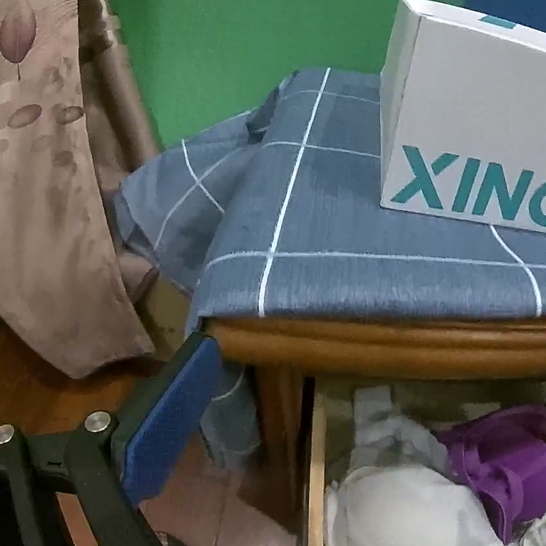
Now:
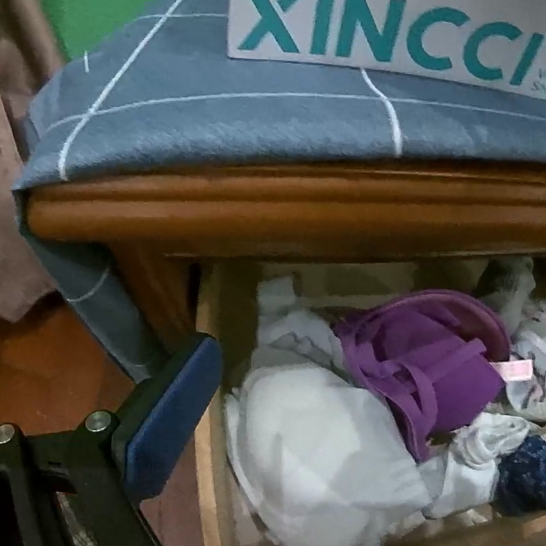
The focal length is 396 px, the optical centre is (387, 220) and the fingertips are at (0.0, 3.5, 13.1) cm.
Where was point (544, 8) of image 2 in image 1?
out of view
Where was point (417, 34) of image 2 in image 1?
[538, 198]
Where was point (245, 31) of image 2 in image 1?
[399, 186]
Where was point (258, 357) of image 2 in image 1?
[358, 456]
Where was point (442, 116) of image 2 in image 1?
out of view
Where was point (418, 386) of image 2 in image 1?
[510, 483]
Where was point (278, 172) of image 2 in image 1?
[453, 327]
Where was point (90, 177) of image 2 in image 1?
[288, 317]
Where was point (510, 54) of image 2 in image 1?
out of view
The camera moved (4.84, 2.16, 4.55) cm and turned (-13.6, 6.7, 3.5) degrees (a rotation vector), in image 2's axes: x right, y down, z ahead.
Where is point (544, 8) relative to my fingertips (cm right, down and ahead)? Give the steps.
Same point in image 1: out of view, so can't triangulate
Depth ≈ 17.7 cm
Right of the camera ≈ 8.4 cm
Down from the camera ≈ -11.3 cm
From the fingertips = (right, down, depth) - fingertips = (8.4, -11.3, 17.7) - (0.0, 3.5, 13.1) = (8.4, -14.8, 4.6) cm
If I closed now, would that point be between the fingertips? no
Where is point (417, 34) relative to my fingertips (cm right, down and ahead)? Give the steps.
Same point in image 1: (538, 198)
Lens distortion: too large to triangulate
Depth ≈ 18.6 cm
Right of the camera ≈ 1.5 cm
Down from the camera ≈ -9.5 cm
From the fingertips = (right, down, depth) - fingertips = (1.5, -9.5, 18.6) - (0.0, 3.5, 13.1) = (1.5, -13.0, 5.5) cm
If I closed now, would that point be between the fingertips? no
